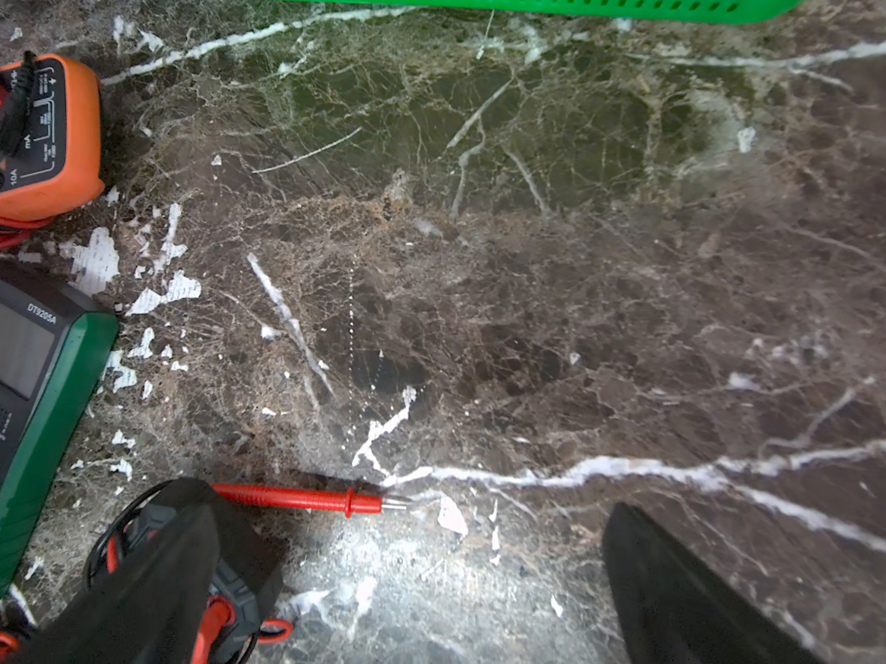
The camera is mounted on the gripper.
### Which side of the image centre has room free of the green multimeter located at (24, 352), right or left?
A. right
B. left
A.

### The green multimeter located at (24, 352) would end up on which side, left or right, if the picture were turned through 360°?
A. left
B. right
A.

